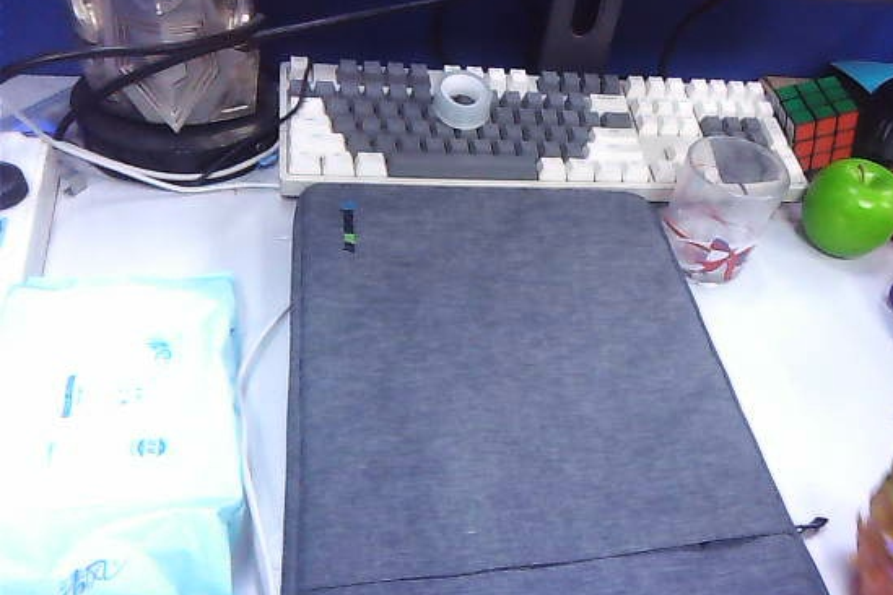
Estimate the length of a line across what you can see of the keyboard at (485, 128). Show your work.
True size ≈ 43.0 cm
Edges: (281, 126), (782, 133)
Apparent size = sqrt((782 - 281)^2 + (133 - 126)^2) = 501 px
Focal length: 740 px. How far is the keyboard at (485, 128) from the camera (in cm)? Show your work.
Depth = focal length * true size / apparent size = 740 * 43.0 / 501 = 63.5 cm
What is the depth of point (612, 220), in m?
0.567
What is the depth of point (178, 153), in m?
0.537
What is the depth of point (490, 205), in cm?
55.4
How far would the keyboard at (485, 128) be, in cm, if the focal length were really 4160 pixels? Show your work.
Depth = focal length * true size / apparent size = 4160 * 43.0 / 501 = 357.0 cm
